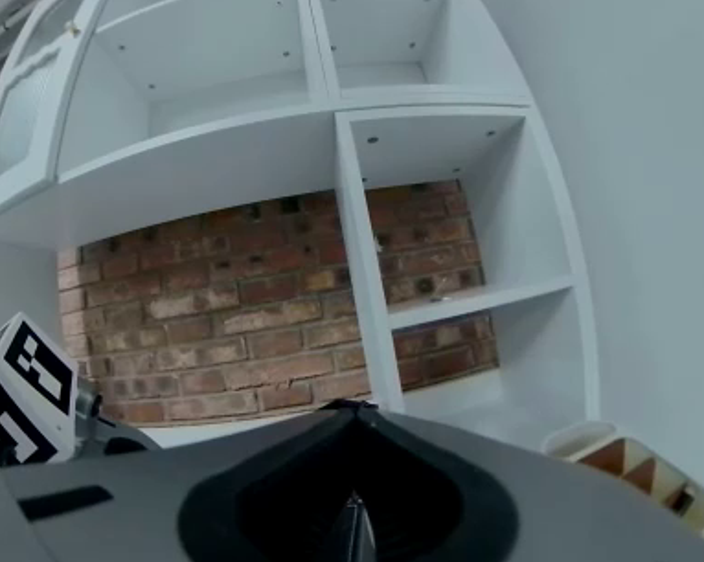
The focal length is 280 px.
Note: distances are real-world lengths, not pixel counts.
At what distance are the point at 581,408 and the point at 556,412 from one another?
0.059 m

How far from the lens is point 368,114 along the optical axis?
301 mm

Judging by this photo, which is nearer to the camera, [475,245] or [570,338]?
[570,338]

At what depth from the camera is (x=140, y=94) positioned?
46.5cm

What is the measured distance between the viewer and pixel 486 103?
1.029ft

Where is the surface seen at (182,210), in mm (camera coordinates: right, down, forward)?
(-326, -135, 477)

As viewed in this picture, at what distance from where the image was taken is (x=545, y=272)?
0.353 metres

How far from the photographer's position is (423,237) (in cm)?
60.7

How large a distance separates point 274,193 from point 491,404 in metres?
0.592

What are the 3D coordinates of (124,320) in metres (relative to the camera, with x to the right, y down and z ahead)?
(-0.541, 0.097, 0.550)

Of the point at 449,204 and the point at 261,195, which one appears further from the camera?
the point at 449,204

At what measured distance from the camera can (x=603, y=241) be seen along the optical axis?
353 mm

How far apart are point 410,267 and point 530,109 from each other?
37.8 cm

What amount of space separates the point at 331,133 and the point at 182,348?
53.8 cm

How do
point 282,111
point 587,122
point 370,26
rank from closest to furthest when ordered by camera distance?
point 282,111 → point 587,122 → point 370,26

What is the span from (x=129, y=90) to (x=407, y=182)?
63.0 centimetres

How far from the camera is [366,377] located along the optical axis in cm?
57.6

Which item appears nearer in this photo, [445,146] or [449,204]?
[445,146]

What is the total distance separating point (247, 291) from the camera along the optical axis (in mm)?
573

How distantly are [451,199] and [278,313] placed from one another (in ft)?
1.547

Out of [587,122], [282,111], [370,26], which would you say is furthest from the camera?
[370,26]

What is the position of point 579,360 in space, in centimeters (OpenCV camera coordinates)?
(30.4, 10.9, 30.3)

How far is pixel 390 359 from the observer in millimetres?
284
